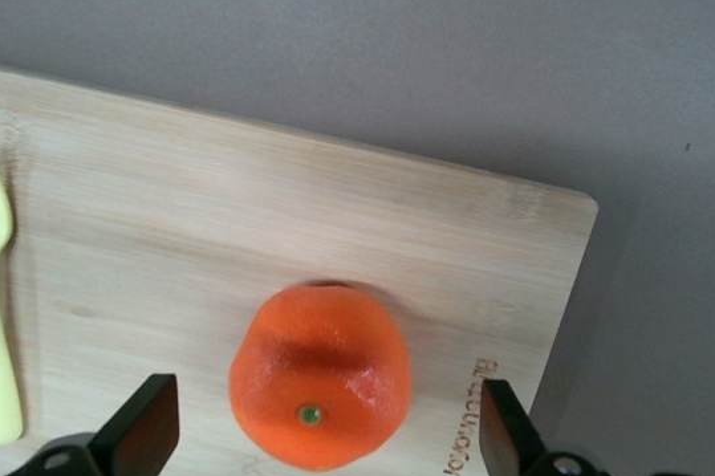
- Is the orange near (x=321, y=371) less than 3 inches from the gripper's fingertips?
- yes
